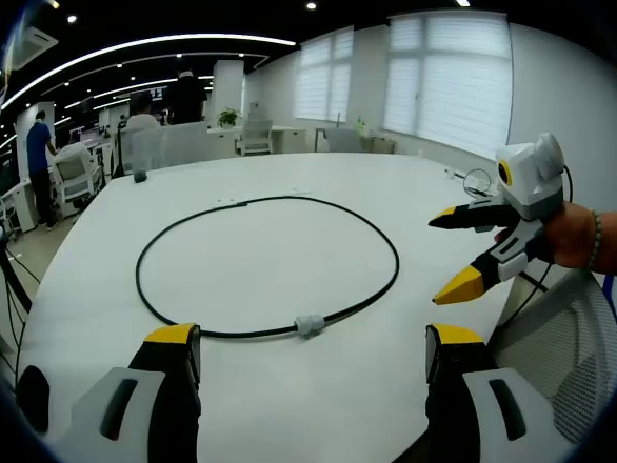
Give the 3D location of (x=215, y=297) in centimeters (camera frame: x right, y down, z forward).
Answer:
(-12.5, 8.8, 27.1)

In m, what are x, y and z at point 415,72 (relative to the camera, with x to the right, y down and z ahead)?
(1.341, -2.010, 2.035)

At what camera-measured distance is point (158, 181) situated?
707mm

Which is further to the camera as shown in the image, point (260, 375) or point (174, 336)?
point (260, 375)

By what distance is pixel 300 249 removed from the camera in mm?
387

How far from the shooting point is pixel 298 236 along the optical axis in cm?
42.6

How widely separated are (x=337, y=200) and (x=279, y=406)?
1.728 feet

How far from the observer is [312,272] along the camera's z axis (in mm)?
336

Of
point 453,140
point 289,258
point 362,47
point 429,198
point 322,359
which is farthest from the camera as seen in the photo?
point 362,47

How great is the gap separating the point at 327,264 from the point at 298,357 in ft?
0.57

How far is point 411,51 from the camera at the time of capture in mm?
1940

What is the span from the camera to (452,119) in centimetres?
187.7

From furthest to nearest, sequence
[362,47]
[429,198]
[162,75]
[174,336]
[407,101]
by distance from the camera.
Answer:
[162,75], [362,47], [407,101], [429,198], [174,336]

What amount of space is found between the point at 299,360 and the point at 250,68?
299.66 inches

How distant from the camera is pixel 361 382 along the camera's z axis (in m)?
0.18

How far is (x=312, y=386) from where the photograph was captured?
6.99 inches

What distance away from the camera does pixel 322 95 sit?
142.52 inches

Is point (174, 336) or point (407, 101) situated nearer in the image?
point (174, 336)

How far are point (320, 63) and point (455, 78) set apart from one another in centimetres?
279.4

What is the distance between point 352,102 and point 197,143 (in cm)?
288.9

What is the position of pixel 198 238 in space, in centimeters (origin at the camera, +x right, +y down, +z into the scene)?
(-21.1, 1.4, 39.1)

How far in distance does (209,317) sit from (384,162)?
1.31 m
